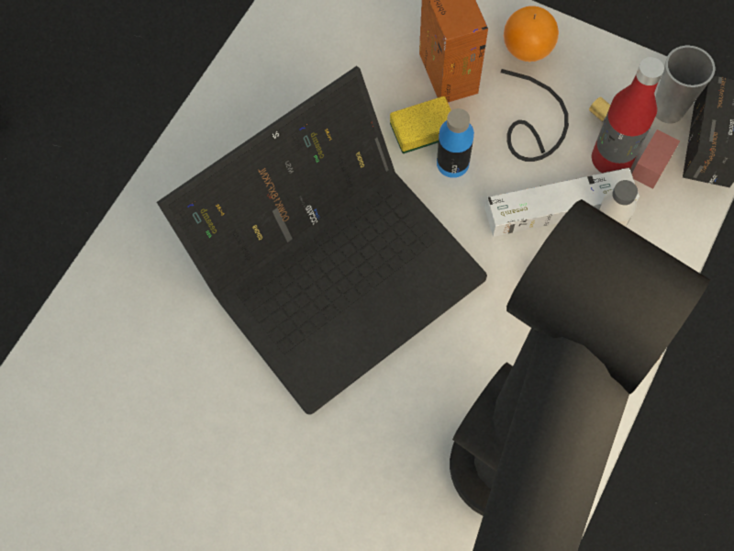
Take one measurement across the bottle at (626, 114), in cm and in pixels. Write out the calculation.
Physical size ≈ 5.8 cm
Edges: (610, 107), (651, 125)
Size in pixels = √((651 - 610)² + (125 - 107)²) = 45 px
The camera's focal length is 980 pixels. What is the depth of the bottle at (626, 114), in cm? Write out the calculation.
Depth = focal length × physical size / size in pixels = 980 × 5.8 / 45 = 126.3 cm
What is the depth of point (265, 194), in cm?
129.0
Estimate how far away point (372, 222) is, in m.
1.378
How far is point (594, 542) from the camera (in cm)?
196.1
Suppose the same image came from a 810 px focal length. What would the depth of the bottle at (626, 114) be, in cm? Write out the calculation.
Depth = focal length × physical size / size in pixels = 810 × 5.8 / 45 = 104.4 cm
